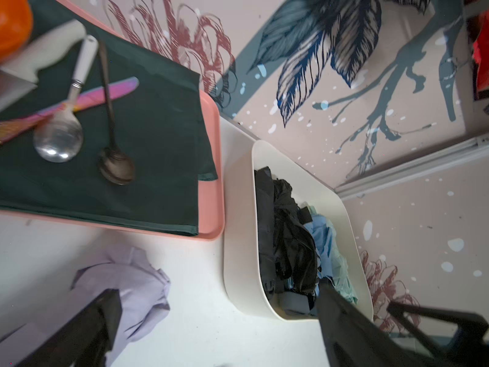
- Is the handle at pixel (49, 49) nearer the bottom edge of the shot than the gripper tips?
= no
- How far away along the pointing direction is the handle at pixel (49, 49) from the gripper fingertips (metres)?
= 0.20
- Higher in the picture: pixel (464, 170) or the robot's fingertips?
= pixel (464, 170)
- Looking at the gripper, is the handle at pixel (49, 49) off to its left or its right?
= left
